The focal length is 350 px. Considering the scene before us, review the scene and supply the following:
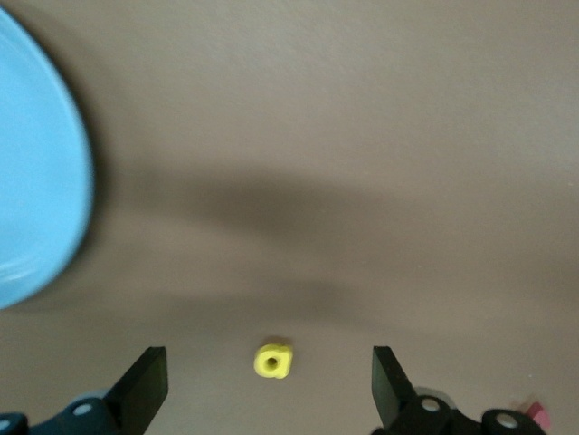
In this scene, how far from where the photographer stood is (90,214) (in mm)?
226

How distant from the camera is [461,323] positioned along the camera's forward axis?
269 mm

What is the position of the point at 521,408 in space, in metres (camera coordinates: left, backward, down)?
(-0.196, -0.298, 0.160)

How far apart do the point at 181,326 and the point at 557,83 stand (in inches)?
11.78

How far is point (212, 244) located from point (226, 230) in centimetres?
1.4

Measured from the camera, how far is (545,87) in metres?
0.220

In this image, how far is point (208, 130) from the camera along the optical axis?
21.6cm

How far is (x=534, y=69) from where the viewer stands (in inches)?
8.50

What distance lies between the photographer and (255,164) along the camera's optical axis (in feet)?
0.733

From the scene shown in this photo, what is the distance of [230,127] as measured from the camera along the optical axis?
21.6 centimetres

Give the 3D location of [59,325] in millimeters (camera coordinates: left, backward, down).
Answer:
(167, -249, 75)

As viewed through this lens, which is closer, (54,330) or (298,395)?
(54,330)

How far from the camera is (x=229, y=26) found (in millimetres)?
200

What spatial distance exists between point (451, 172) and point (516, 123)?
5.0cm

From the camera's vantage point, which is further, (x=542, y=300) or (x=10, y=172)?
(x=542, y=300)

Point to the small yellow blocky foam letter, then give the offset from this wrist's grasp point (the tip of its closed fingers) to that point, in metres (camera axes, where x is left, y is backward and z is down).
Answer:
(272, 360), offset (0.005, -0.103, 0.044)

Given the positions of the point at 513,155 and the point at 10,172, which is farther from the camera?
the point at 513,155

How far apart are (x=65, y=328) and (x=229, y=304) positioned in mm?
119
